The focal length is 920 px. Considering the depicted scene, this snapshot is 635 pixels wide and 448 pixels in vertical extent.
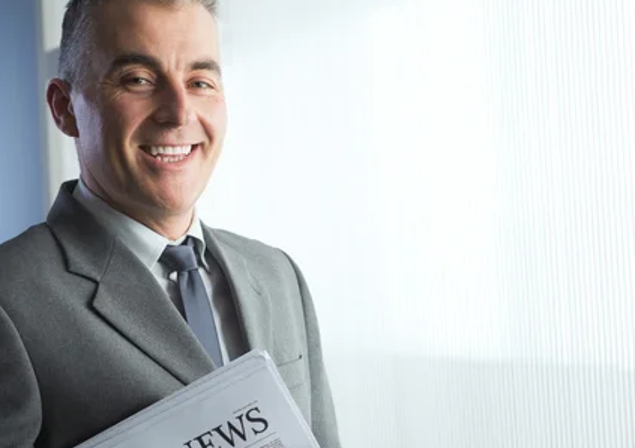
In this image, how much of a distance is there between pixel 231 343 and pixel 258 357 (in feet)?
0.71

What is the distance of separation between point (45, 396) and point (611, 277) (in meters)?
0.80

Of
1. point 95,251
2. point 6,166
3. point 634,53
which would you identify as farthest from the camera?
point 6,166

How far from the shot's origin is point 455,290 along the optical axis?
1516 mm

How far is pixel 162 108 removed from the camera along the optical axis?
1.12 m

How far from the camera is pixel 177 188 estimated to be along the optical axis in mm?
1118

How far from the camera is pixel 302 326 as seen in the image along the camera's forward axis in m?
1.33

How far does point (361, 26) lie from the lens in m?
1.65

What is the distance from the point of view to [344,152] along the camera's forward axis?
168 centimetres

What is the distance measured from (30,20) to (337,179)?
1203 mm

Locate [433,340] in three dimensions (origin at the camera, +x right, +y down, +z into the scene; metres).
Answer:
(0.19, 0.20, 1.55)

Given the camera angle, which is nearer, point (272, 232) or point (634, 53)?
point (634, 53)

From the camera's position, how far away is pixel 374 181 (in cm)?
163

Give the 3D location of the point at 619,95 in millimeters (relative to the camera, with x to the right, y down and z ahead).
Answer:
(427, -181, 1319)

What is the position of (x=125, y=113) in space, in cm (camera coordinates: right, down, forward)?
(-23, -13, 111)

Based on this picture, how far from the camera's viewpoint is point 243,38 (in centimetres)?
186

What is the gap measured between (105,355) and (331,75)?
825 mm

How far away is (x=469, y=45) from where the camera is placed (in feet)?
4.89

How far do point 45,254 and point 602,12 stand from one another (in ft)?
2.76

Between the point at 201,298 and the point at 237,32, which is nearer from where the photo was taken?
the point at 201,298

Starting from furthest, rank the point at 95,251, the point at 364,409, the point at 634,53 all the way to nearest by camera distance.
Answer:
the point at 364,409 > the point at 634,53 > the point at 95,251

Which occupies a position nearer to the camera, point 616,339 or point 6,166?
point 616,339

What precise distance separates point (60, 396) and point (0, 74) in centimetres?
176
